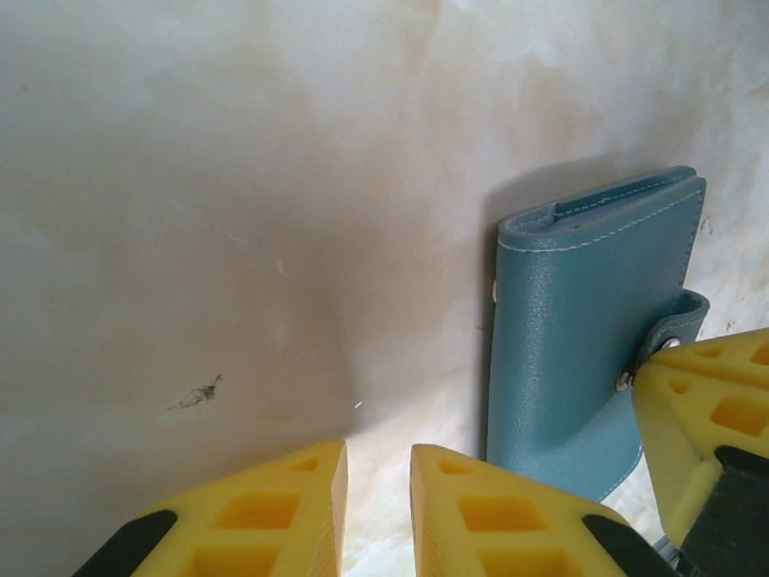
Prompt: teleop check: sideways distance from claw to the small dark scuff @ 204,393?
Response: Left 2.9 cm.

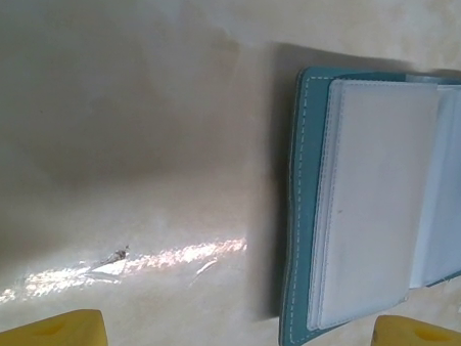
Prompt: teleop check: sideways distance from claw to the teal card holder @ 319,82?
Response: Right 2.6 cm.

